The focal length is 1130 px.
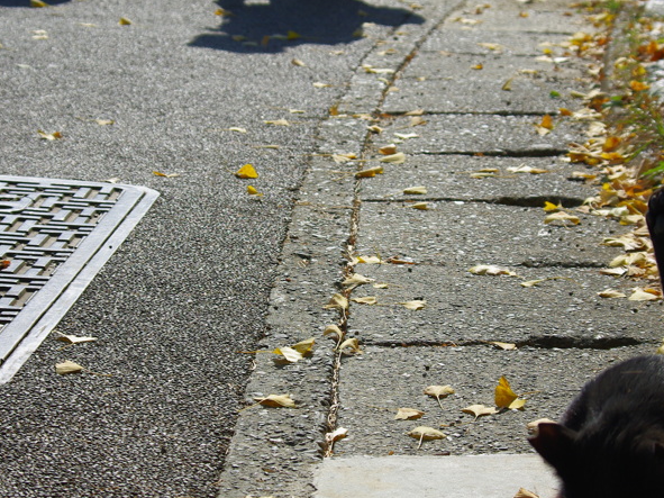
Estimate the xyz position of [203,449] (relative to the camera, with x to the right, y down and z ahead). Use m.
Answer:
(-0.33, 0.52, 2.93)

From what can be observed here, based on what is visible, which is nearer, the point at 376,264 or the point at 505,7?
the point at 376,264

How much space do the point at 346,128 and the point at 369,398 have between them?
2571 millimetres

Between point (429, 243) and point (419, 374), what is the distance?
3.47ft

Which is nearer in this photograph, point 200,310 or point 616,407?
point 616,407

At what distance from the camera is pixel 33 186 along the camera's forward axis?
463 cm

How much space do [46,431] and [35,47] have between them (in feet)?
13.5

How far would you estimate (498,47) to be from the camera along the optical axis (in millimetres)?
7179

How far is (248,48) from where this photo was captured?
688 centimetres

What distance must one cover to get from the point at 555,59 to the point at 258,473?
474 cm

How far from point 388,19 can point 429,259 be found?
153 inches

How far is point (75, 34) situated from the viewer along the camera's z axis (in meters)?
6.97

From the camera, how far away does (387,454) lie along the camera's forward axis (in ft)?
9.74

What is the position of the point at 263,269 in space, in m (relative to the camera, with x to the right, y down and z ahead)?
(-0.25, 0.07, 4.07)

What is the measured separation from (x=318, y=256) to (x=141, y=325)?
33.1 inches

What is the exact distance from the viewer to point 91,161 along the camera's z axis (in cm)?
500

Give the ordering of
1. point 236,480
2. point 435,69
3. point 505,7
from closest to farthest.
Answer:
point 236,480 < point 435,69 < point 505,7

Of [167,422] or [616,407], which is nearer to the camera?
[616,407]

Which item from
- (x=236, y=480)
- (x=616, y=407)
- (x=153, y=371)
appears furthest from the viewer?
(x=153, y=371)

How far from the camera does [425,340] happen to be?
3.60m

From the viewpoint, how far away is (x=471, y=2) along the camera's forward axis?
845 centimetres

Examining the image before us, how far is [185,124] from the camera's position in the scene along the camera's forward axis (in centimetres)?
555

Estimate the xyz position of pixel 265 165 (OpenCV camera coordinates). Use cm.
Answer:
(-30, -37, 509)
